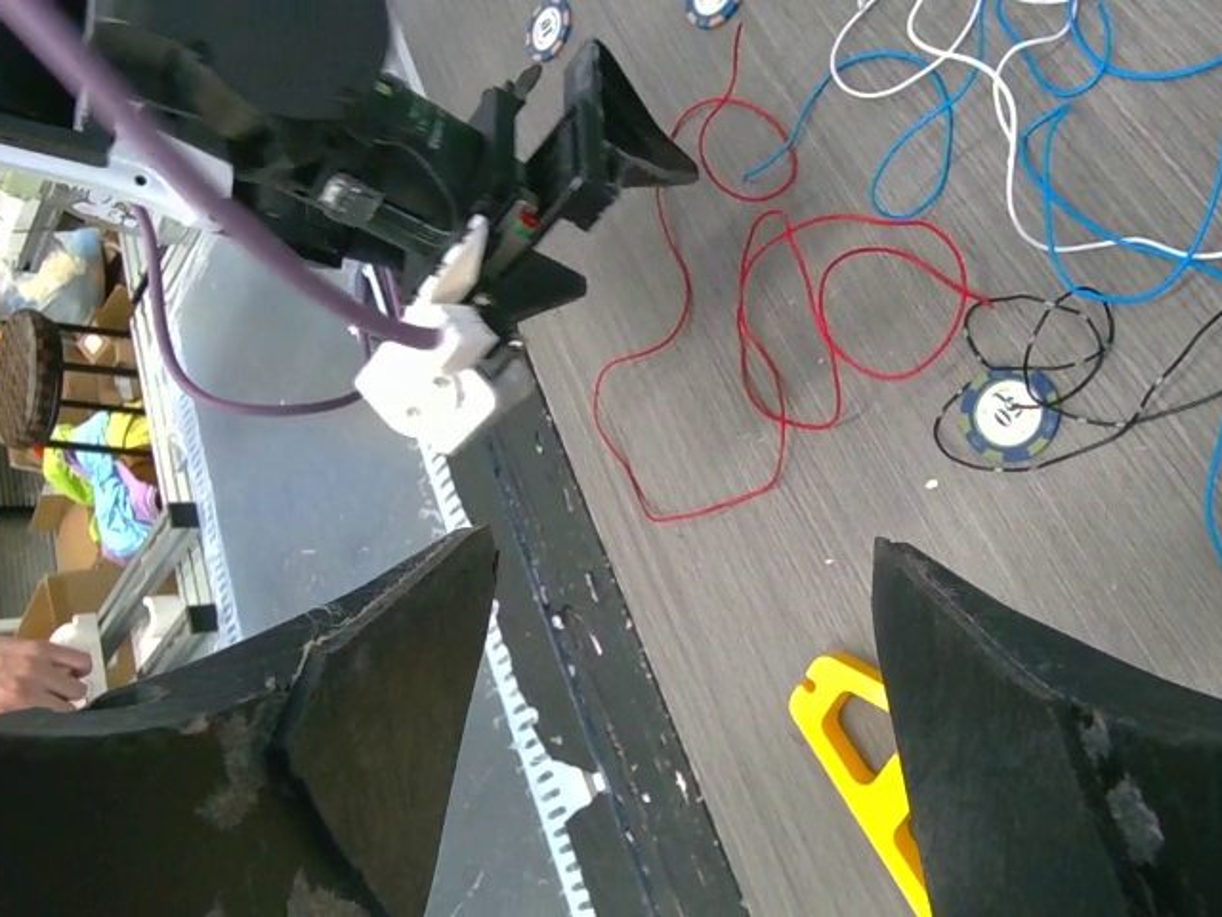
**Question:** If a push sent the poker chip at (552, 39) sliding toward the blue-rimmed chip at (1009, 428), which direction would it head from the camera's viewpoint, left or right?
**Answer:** Right.

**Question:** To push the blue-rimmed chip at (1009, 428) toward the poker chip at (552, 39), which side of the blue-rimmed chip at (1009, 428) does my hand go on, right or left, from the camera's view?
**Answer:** Right.

